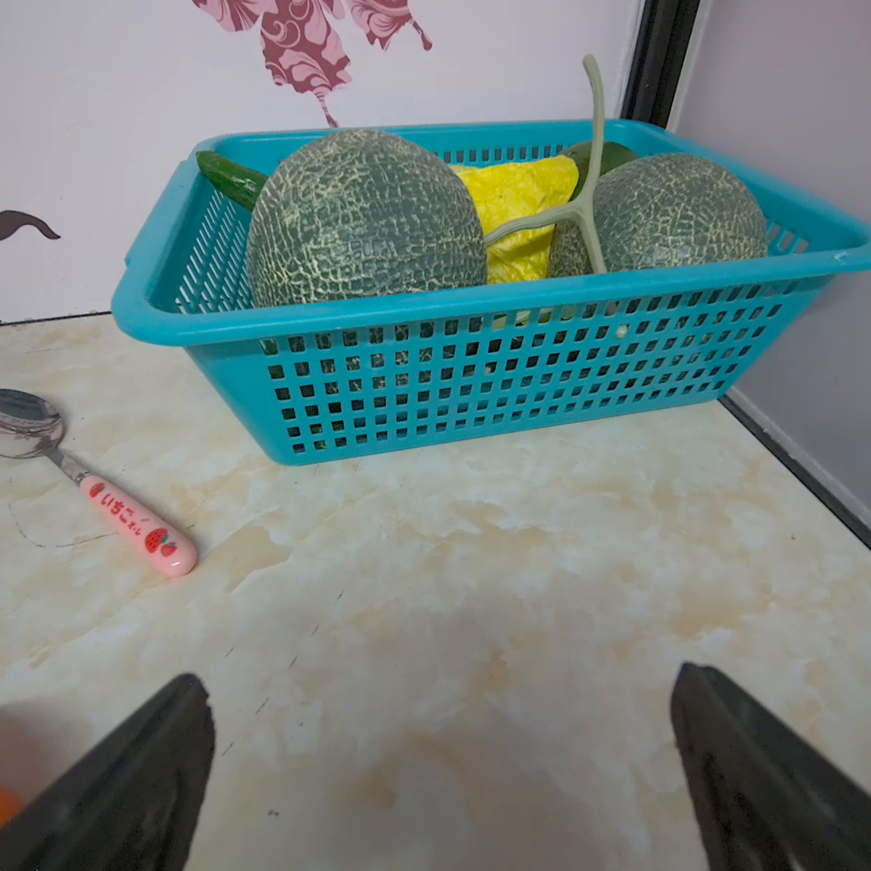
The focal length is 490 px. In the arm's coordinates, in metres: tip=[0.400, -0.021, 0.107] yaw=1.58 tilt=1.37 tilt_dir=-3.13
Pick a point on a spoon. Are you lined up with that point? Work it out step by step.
Spoon: pixel (18, 424)
Spot straight below the gripper: (447, 842)
Gap right in the picture ≈ -0.239 m
Gap up in the picture ≈ 0.167 m
Picture right, in the arm's axes = (cos(yaw), sin(yaw)) = (cos(1.58), sin(1.58)) = (-0.009, 1.000)
Picture up, in the arm's axes = (-sin(yaw), cos(yaw)) = (-1.000, -0.009)
Move = gap right · picture right + gap up · picture up = -0.239 · (-0.009, 1.000) + 0.167 · (-1.000, -0.009) = (-0.165, -0.241) m
Goal = tip + move = (0.400, -0.021) + (-0.165, -0.241) = (0.235, -0.262) m
Length of the move = √((-0.165)² + (-0.241)²) = 0.292 m
Lined up (within 0.02 m)? 0.292 ≥ 0.02, so no
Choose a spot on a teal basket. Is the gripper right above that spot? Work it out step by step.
Teal basket: pixel (410, 370)
Spot straight below the gripper: (447, 842)
Gap right in the picture ≈ -0.017 m
Gap up in the picture ≈ 0.142 m
Picture right, in the arm's axes = (cos(yaw), sin(yaw)) = (cos(1.58), sin(1.58)) = (-0.009, 1.000)
Picture up, in the arm's axes = (-sin(yaw), cos(yaw)) = (-1.000, -0.009)
Move = gap right · picture right + gap up · picture up = -0.017 · (-0.009, 1.000) + 0.142 · (-1.000, -0.009) = (-0.142, -0.018) m
Goal = tip + move = (0.400, -0.021) + (-0.142, -0.018) = (0.258, -0.039) m
Length of the move = √((-0.142)² + (-0.018)²) = 0.143 m
Lined up (within 0.02 m)? 0.143 ≥ 0.02, so no
